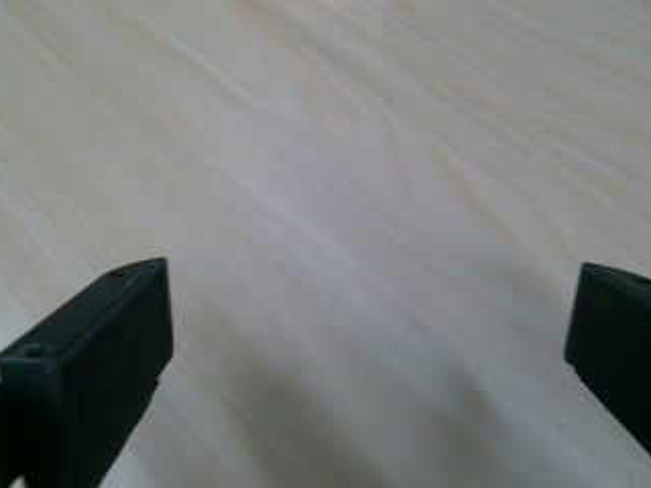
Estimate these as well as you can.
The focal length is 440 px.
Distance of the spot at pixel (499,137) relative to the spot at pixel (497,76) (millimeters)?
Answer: They're about 34 mm apart.
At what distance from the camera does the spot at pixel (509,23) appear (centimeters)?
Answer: About 19.9 cm from the camera.
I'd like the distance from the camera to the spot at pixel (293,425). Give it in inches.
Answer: The spot at pixel (293,425) sits about 4.5 in away.
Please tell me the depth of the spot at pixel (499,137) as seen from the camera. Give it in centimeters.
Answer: Looks like 16.5 cm.
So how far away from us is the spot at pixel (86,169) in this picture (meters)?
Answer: Depth: 0.150 m.
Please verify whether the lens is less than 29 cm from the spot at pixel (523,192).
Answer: yes
